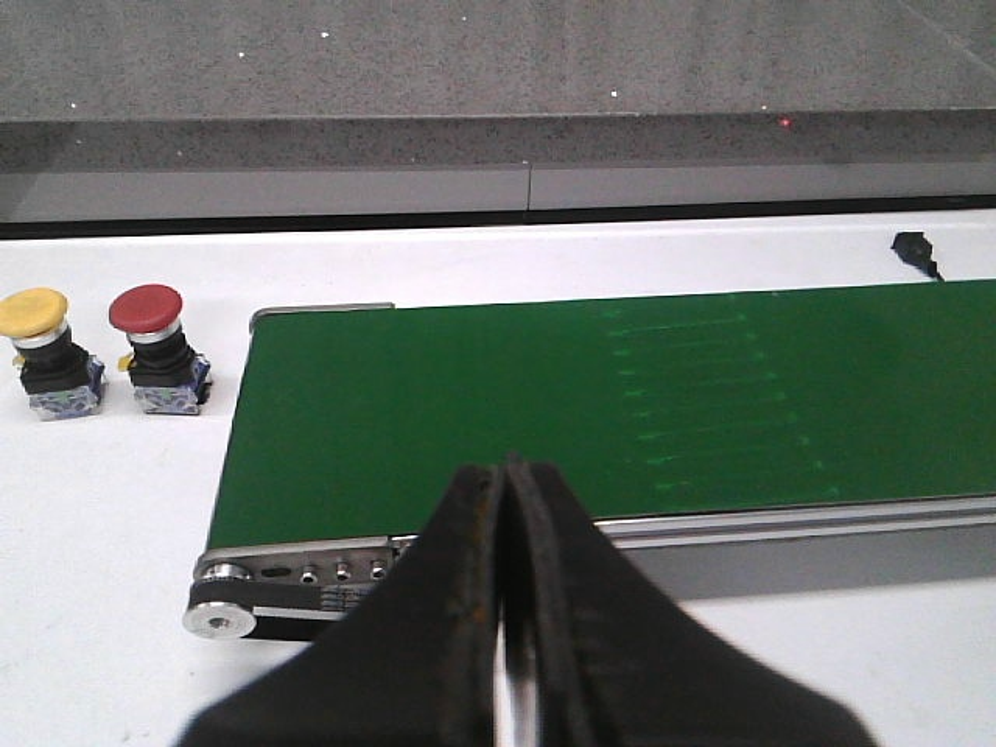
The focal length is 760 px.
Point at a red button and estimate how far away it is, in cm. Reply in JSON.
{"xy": [143, 310], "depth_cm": 42.2}
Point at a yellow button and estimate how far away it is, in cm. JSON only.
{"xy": [33, 312], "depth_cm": 41.9}
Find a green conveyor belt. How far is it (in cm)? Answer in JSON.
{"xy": [834, 396], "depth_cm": 38.8}
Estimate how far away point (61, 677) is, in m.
0.346
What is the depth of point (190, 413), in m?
0.463
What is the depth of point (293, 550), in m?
0.318
